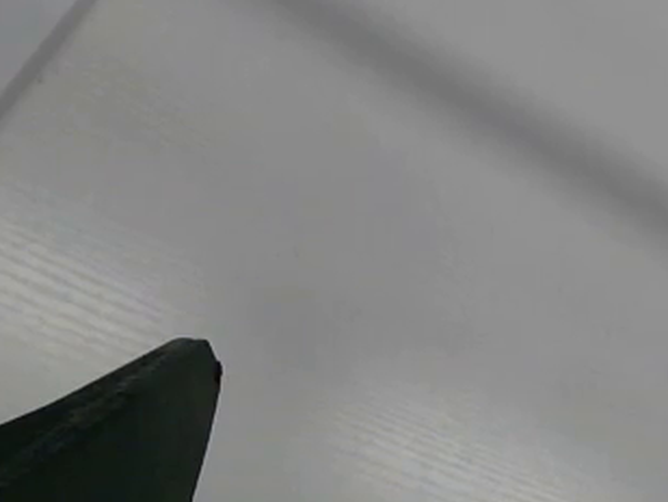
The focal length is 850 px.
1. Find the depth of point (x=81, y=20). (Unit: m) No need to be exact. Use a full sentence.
Point (x=81, y=20) is at a depth of 0.38 m.
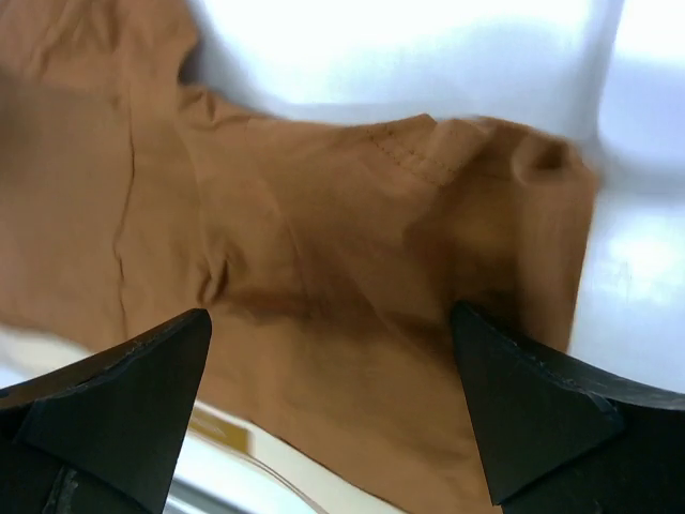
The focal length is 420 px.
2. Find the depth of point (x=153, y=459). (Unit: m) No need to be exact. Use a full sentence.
Point (x=153, y=459) is at a depth of 0.10 m.
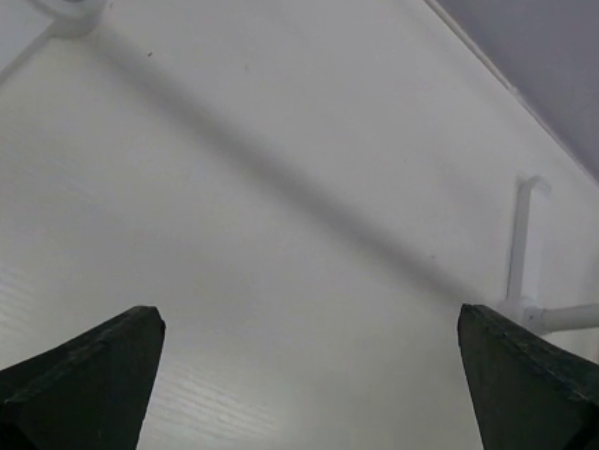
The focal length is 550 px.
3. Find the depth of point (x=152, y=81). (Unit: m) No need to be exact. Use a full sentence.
Point (x=152, y=81) is at a depth of 0.42 m.
